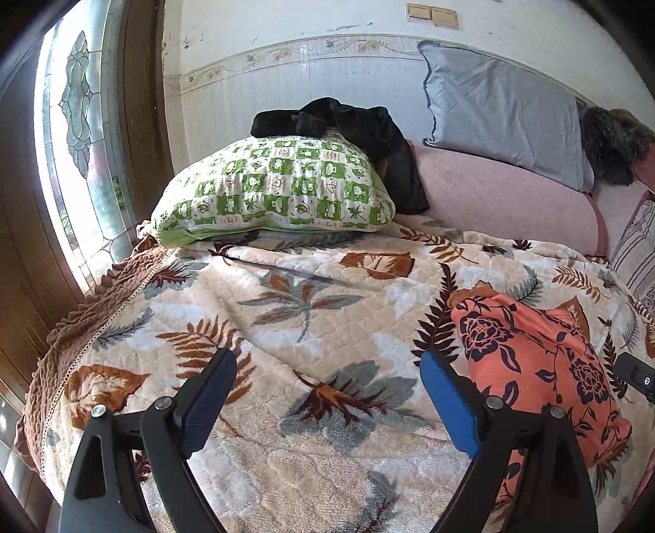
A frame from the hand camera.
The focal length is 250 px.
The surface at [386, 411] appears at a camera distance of 21.1 cm.
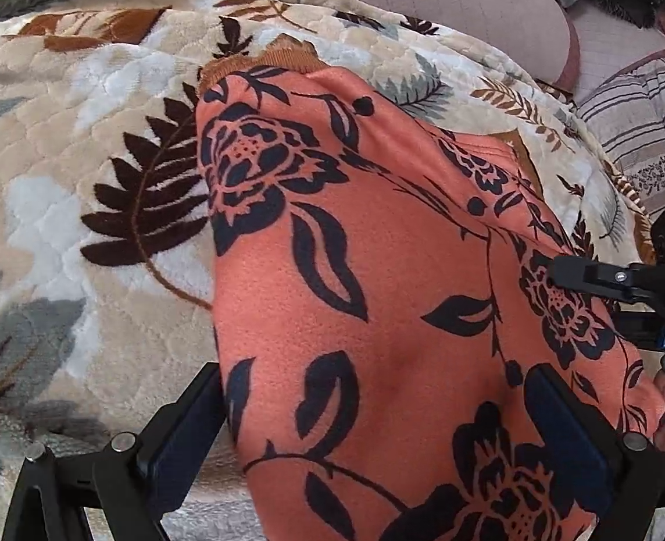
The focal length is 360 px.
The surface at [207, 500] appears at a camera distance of 10.0 cm.
